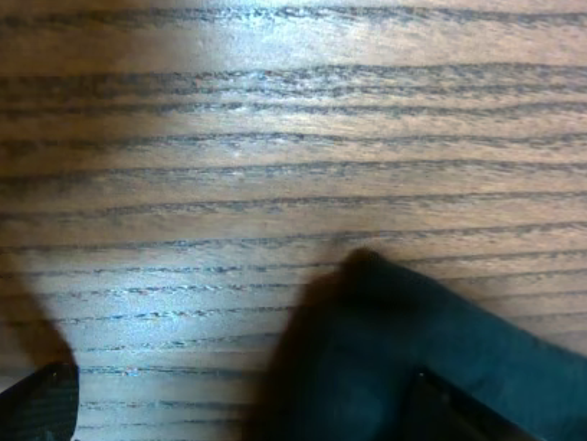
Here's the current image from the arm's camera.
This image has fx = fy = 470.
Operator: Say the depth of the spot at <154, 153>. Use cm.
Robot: 7.8 centimeters
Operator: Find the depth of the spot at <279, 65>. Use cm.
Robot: 7.9 centimeters
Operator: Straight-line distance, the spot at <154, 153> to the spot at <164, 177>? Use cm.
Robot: 0.5 centimeters
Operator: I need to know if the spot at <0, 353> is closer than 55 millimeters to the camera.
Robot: no
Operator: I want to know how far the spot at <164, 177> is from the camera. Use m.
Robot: 0.081 meters
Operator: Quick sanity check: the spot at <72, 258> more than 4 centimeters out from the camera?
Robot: yes
